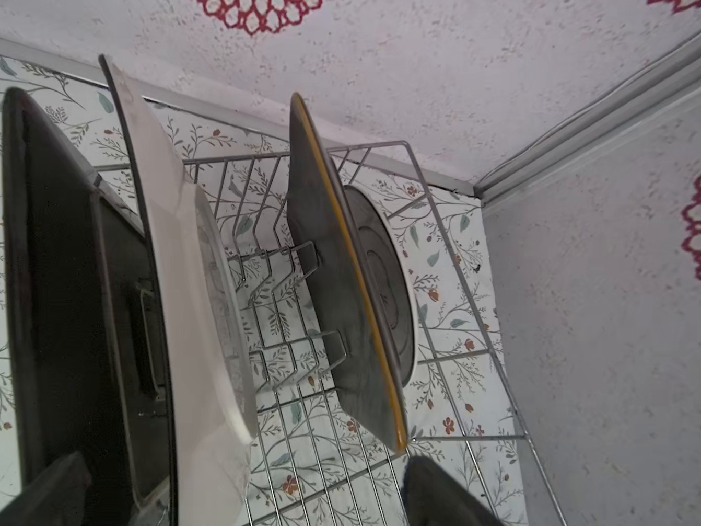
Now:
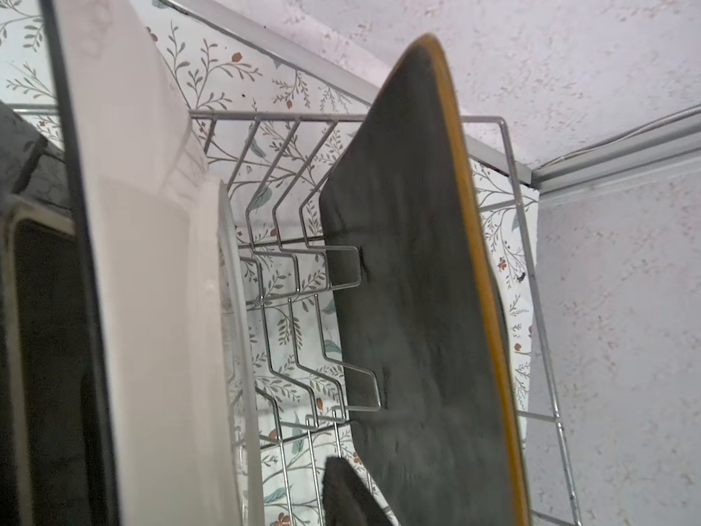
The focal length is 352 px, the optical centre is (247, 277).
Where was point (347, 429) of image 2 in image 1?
[334, 396]
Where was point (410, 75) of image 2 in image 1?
[295, 119]
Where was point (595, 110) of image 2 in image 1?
[501, 129]
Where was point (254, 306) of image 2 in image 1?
[247, 305]
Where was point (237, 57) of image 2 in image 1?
[216, 132]
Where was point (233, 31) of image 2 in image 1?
[212, 116]
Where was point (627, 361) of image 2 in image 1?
[581, 323]
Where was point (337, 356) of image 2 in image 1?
[321, 342]
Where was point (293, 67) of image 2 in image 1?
[259, 133]
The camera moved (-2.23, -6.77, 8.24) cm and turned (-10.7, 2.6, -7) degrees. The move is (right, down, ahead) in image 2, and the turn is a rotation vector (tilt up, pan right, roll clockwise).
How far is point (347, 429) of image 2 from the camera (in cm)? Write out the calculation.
In image 1: (334, 396)
Lens distortion: small, but non-square pixels can throw off triangulation
Estimated depth: about 32.6 cm
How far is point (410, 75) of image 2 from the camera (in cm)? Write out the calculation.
In image 1: (295, 119)
Lens distortion: small, but non-square pixels can throw off triangulation
Estimated depth: about 12.0 cm
